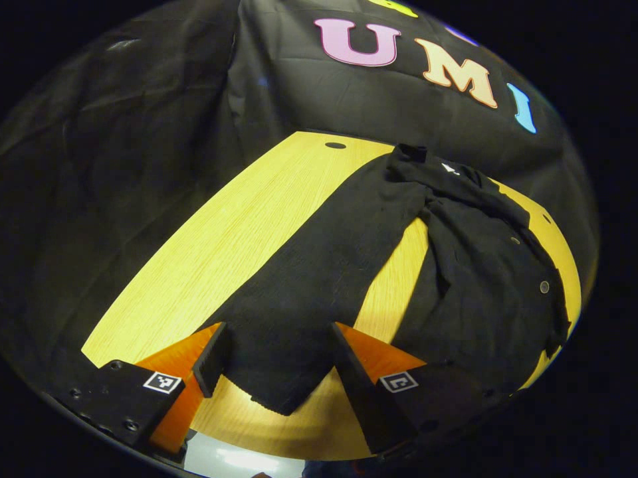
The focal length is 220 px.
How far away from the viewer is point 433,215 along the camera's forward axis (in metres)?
0.256

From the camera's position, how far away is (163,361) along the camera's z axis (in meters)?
0.066

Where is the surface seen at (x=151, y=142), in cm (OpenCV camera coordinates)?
(-34.4, -24.4, 29.6)

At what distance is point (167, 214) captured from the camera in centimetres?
40.9

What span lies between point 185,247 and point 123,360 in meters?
0.145

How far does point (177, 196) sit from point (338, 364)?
540 mm

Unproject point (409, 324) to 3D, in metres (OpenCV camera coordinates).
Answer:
(0.077, 0.077, 0.148)

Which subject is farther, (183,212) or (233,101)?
(233,101)

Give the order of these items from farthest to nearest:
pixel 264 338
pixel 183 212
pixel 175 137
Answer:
pixel 183 212, pixel 175 137, pixel 264 338

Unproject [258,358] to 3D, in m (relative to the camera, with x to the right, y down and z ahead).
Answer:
(-0.037, 0.093, 0.118)

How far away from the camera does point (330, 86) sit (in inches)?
22.09

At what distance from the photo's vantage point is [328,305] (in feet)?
0.519

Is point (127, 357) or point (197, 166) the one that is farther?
point (197, 166)

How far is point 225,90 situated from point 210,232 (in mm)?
682

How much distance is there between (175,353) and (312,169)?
0.353 m

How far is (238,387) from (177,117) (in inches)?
23.39

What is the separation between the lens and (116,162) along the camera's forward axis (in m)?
0.225

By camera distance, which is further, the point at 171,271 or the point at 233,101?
the point at 233,101

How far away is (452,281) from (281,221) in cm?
20.0

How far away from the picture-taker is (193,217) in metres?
0.224

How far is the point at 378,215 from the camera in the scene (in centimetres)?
24.5

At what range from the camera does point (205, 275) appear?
0.163 m

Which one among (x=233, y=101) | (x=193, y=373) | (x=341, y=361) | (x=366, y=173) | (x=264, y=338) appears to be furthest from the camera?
(x=233, y=101)
